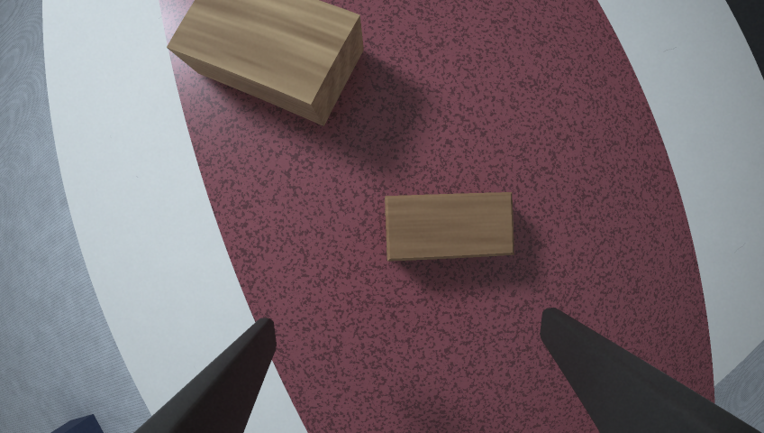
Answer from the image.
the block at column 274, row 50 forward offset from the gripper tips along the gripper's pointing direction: 0.045 m
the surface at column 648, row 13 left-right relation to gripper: Right
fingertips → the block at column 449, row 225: 0.058 m
